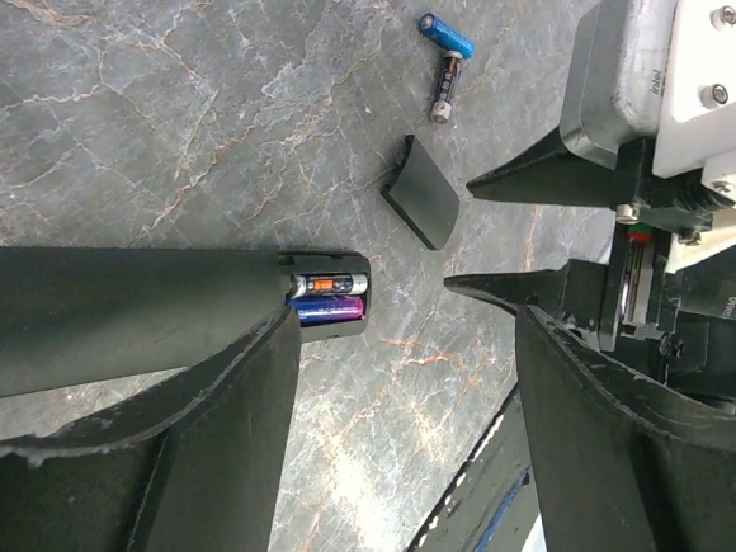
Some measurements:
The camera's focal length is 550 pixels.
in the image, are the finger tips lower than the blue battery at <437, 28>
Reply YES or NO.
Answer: YES
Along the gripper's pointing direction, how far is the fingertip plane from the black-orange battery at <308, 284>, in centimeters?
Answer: 4.7 cm
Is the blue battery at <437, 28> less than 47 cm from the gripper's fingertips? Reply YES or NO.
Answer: YES
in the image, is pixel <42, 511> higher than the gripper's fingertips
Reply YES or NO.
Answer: NO
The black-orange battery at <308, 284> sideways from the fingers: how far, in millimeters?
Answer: left: 39 mm
